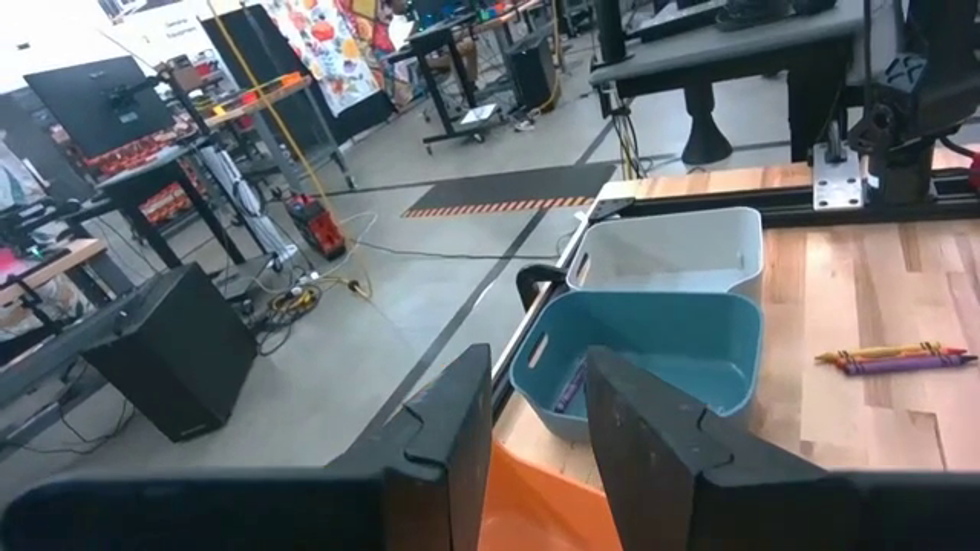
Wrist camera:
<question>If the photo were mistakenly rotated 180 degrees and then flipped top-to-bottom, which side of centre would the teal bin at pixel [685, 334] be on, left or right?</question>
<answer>left</answer>
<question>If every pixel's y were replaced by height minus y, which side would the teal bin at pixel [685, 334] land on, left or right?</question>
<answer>right</answer>
